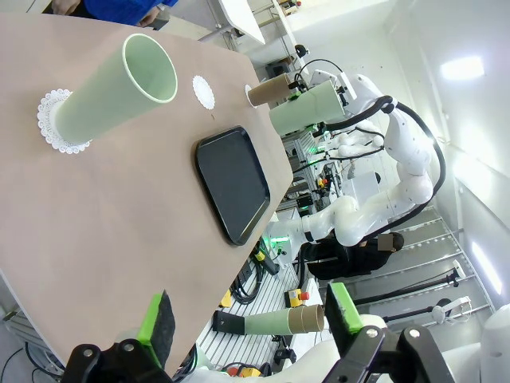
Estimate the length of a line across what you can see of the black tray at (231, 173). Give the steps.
Actual size: about 26.8 cm
Opposite edges: (216, 136), (253, 228)
Size in pixels = sqrt((253 - 216)^2 + (228 - 136)^2) = 99 px
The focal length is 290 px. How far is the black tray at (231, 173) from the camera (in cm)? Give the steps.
Distance = focal length * actual size / size in pixels = 290 * 26.8 / 99 = 78.5 cm
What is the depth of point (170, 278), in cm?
44.5
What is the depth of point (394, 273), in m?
3.495
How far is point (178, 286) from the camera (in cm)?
45.7
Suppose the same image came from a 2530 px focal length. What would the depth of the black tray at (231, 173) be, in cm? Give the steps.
Distance = focal length * actual size / size in pixels = 2530 * 26.8 / 99 = 684.9 cm
